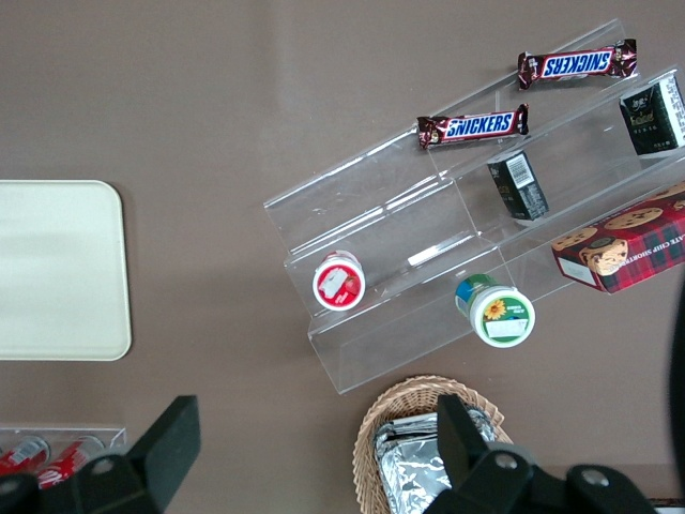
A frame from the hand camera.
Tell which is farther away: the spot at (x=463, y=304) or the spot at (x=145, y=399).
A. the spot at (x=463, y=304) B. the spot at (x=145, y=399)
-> B
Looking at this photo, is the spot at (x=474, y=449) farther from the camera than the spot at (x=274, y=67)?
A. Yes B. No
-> B
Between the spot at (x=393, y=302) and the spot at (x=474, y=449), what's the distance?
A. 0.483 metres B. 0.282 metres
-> A
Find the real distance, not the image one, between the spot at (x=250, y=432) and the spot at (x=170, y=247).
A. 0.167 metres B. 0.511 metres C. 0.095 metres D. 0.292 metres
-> D
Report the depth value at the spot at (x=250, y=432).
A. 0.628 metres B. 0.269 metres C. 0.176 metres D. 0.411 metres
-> A
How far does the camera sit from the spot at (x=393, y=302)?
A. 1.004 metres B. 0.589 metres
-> B
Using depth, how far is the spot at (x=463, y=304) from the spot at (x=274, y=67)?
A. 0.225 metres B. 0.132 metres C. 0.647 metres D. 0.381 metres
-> D
